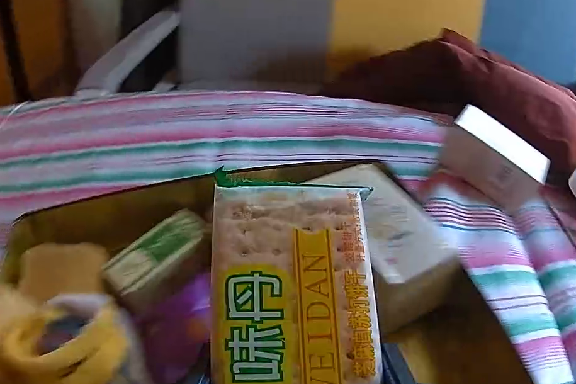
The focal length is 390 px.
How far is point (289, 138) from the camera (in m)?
0.378
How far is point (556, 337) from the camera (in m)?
0.241
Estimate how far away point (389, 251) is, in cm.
20.2
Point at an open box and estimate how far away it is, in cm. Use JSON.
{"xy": [106, 213], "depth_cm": 24.3}
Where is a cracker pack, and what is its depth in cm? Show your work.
Pixel: (295, 326)
Edges: (210, 334), (378, 330)
Apparent size = sqrt((378 - 210)**2 + (334 - 330)**2) = 168 px
Physical size ~ 4.7 cm
Depth = focal length * physical size / apparent size = 390 * 4.7 / 168 = 10.9 cm
